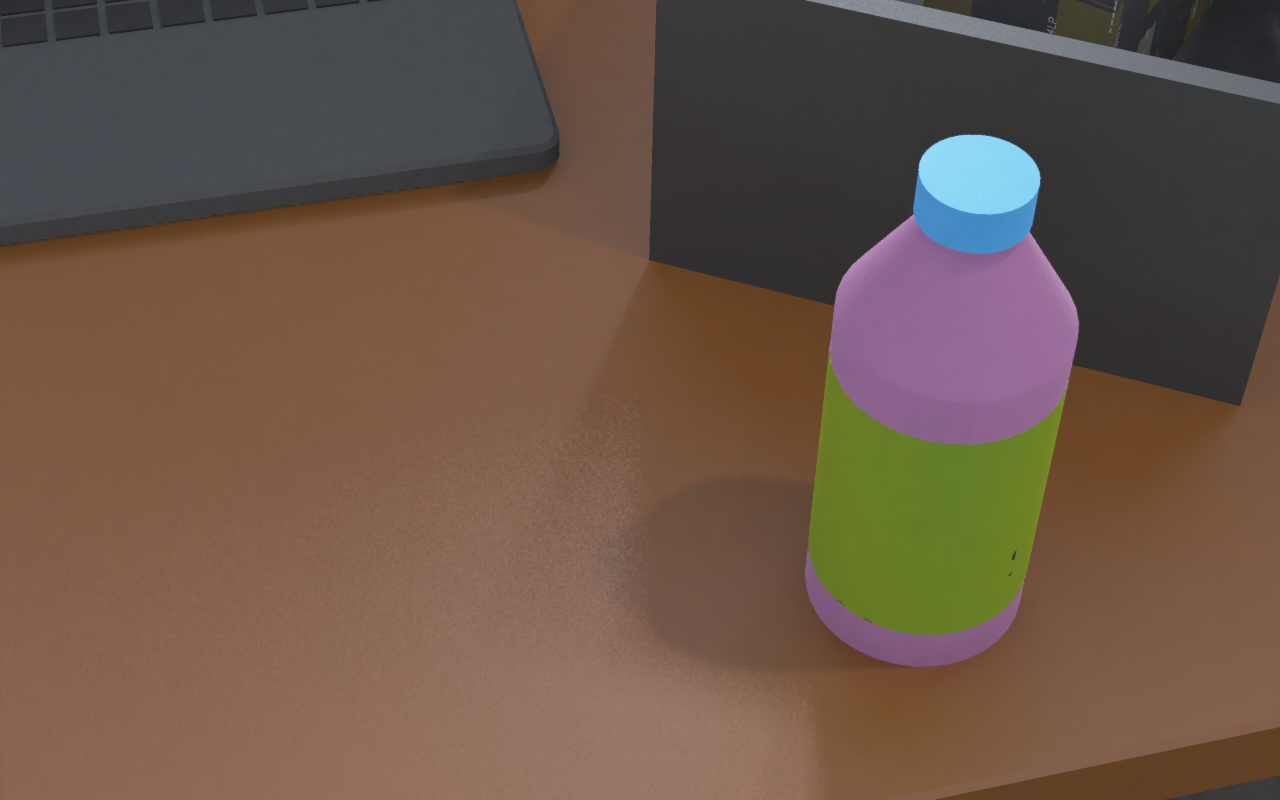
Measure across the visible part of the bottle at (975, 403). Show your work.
True size ≈ 6.2 cm
Opposite edges: (825, 386), (1060, 414)
Size in pixels = sqrt((1060 - 825)^2 + (414 - 386)^2) = 237 px
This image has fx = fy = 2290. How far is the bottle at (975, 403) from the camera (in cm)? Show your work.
Depth = focal length * true size / size in pixels = 2290 * 6.2 / 237 = 59.9 cm
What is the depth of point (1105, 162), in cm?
68.5
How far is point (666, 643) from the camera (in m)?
0.665
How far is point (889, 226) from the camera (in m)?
0.731
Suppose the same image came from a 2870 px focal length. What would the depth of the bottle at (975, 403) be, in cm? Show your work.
Depth = focal length * true size / size in pixels = 2870 * 6.2 / 237 = 75.1 cm
